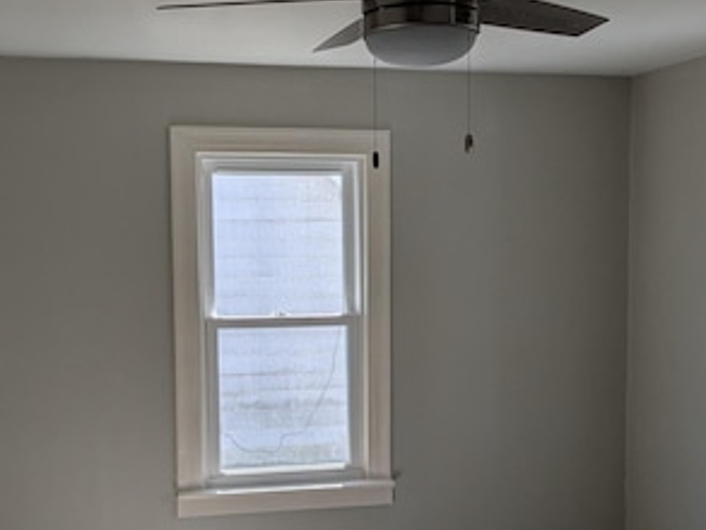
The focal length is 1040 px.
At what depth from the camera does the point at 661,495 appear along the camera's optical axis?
4490mm

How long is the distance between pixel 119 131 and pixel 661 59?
217 centimetres

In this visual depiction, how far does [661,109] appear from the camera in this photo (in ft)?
14.7

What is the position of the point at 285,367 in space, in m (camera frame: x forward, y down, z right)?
(4.37, 0.43, -0.28)

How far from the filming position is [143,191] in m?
4.15

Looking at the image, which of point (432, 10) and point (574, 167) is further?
point (574, 167)

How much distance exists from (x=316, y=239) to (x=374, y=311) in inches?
15.3

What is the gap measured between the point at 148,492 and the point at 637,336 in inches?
88.1

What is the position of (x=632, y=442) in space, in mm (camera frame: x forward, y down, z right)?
(4693, 802, 1261)

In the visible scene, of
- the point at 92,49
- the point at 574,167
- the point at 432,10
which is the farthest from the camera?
the point at 574,167

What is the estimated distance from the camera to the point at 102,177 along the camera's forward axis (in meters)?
4.11

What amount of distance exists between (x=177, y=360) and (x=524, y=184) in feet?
5.51

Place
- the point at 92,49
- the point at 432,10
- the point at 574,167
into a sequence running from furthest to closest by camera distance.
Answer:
the point at 574,167, the point at 92,49, the point at 432,10

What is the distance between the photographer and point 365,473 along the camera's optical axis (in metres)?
4.42

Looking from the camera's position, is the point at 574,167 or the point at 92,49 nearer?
the point at 92,49

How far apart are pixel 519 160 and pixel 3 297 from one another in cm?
223

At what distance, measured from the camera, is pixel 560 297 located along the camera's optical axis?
4.63 meters

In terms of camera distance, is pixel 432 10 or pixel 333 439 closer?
pixel 432 10

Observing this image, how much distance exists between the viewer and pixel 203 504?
13.7ft

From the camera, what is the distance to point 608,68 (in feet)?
14.7

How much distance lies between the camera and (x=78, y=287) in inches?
161

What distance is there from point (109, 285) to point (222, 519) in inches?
41.9

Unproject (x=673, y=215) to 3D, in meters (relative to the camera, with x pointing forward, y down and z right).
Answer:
(4.41, -0.20, 1.34)
